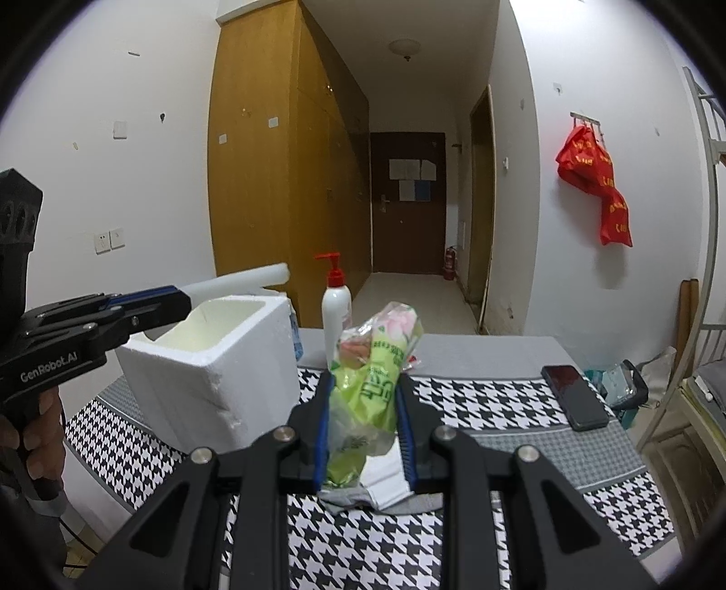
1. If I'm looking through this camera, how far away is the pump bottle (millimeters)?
Roughly 427mm.
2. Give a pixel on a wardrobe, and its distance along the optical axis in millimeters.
(272, 181), 1359mm
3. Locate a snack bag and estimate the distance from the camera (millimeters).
(372, 376), 107mm
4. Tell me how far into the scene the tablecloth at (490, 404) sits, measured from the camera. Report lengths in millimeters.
That's 371mm.
